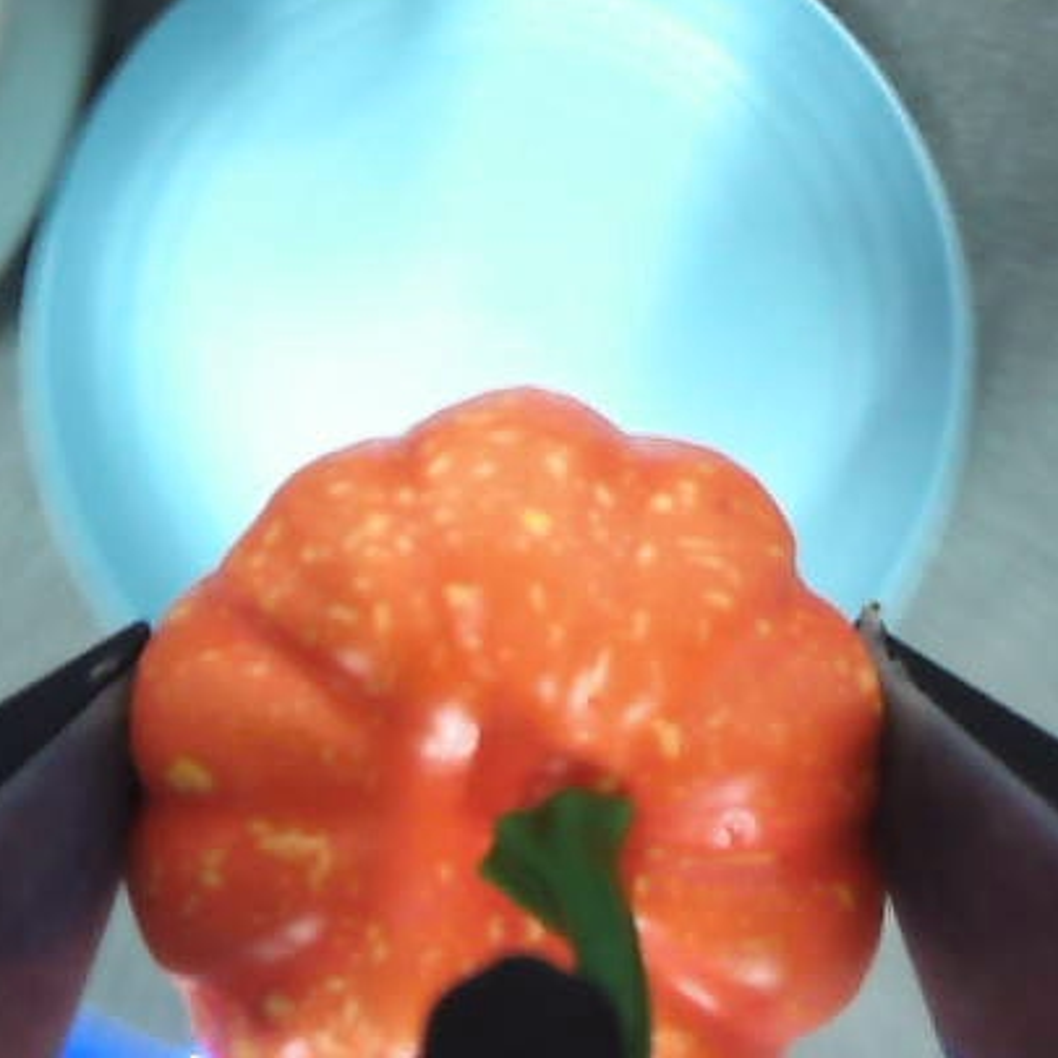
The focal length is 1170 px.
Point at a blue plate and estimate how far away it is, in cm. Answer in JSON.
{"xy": [474, 131], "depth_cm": 27.0}
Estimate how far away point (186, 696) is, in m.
0.106
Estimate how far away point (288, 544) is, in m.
0.109
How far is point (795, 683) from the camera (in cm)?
10.9
